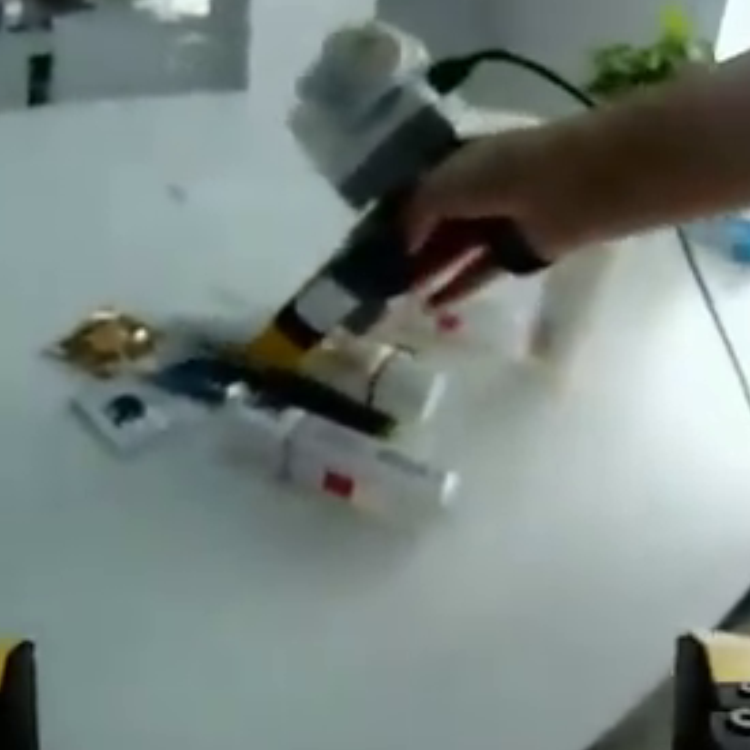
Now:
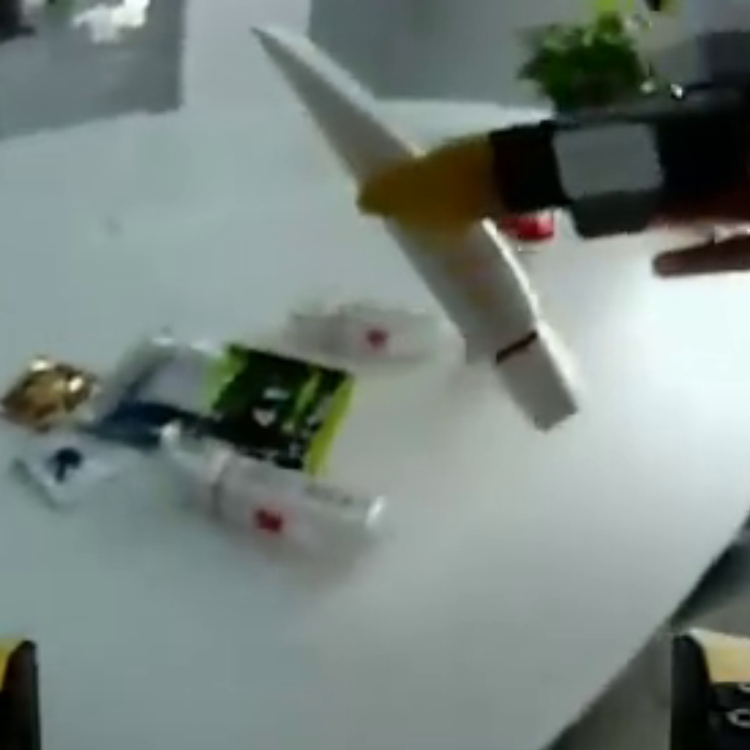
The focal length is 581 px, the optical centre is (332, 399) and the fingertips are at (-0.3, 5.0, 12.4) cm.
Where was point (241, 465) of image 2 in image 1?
[313, 425]
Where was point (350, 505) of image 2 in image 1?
[423, 474]
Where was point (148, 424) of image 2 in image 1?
[212, 381]
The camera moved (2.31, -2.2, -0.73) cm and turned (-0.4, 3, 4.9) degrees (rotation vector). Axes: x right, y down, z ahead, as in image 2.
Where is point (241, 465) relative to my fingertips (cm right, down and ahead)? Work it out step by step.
Match in image 1: (313, 425)
Lens distortion: small
Corrected for the turn = (313, 425) rotated by (0.4, -3, -4.9) degrees = (285, 424)
Disparity in x = 285 - 241 = 44 px
Pixels from centre = 285 - 332 = -47 px
Depth = (focal length * move right - pixels from centre * move ahead) / disparity = (581 * 2.31 - (-47) * (-0.73)) / 44 = (1342.11 - 34.31) / 44 = 1307.8 / 44 = 29.7 cm
Right of the camera = (x - centre x) * depth / focal length = (241 - 332) * 29.7 / 581 = -4.7 cm
Down from the camera = (y - centre y) * depth / focal length = (465 - 399) * 29.7 / 581 = 3.4 cm
Offset = (right, down, depth) - fingertips = (-4.7, 3.4, 29.7) - (-0.3, 5.0, 12.4) = (-4.4, -1.6, 17.3) cm
Between the fingers? no
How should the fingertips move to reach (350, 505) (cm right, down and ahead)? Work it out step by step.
Match in image 1: (423, 474)
Lens distortion: small
Corrected for the turn = (423, 474) rotated by (0.4, -3, -4.9) degrees = (398, 463)
Disparity in x = 398 - 350 = 48 px
Pixels from centre = 398 - 332 = 66 px
Depth = (focal length * move right - pixels from centre * move ahead) / disparity = (581 * 2.31 - 66 * (-0.73)) / 48 = (1342.11 - (-48.18)) / 48 = 1390.29 / 48 = 29.0 cm
Right of the camera = (x - centre x) * depth / focal length = (350 - 332) * 29.0 / 581 = 0.9 cm
Down from the camera = (y - centre y) * depth / focal length = (505 - 399) * 29.0 / 581 = 5.3 cm
Offset = (right, down, depth) - fingertips = (0.9, 5.3, 29.0) - (-0.3, 5.0, 12.4) = (1.2, 0.3, 16.6) cm
Between the fingers? no
